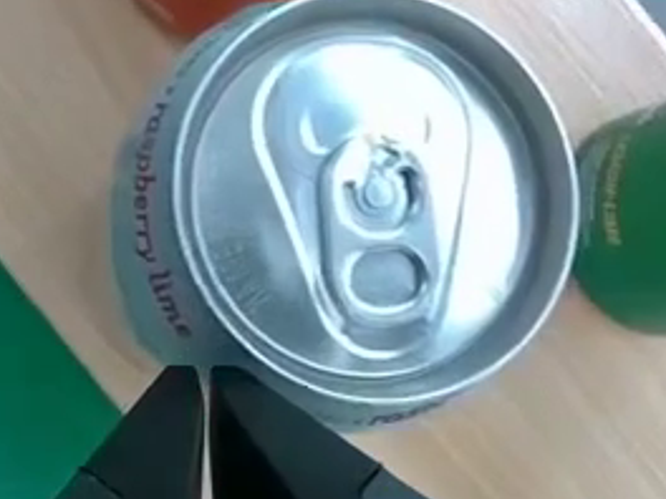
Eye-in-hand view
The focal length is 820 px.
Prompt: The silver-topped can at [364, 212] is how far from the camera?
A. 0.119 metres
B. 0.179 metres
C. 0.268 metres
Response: A. 0.119 metres

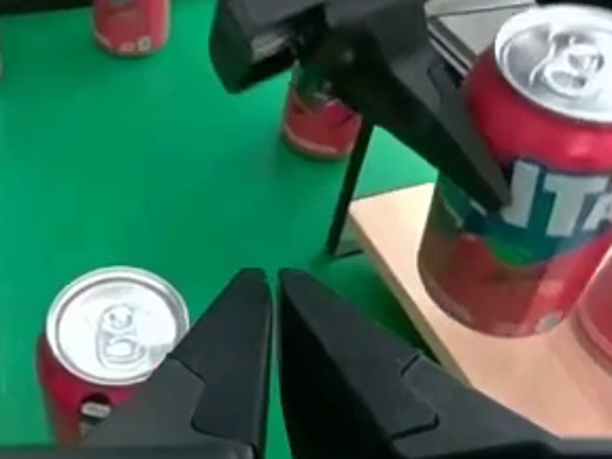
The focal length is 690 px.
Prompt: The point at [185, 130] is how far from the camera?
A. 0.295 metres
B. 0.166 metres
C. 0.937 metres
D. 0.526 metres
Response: D. 0.526 metres

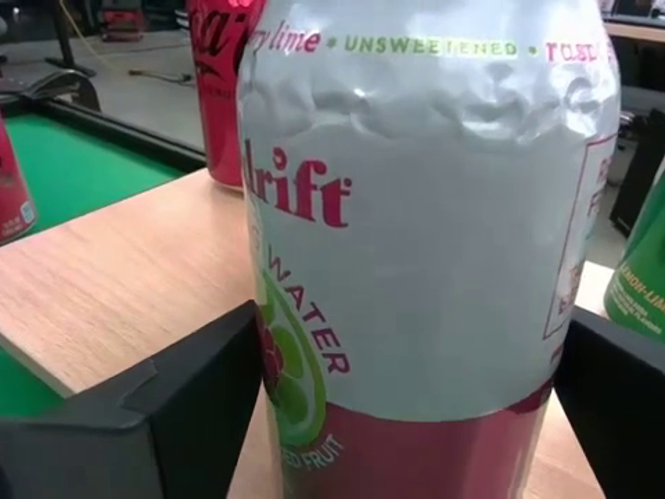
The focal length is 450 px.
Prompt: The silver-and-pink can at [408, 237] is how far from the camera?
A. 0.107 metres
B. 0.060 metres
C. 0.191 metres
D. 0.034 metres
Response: B. 0.060 metres

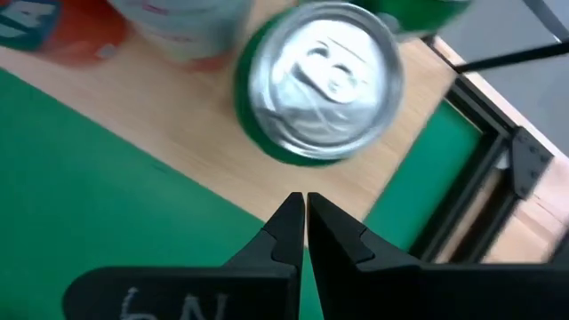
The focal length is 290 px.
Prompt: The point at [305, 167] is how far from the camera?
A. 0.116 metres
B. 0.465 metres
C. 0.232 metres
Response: C. 0.232 metres

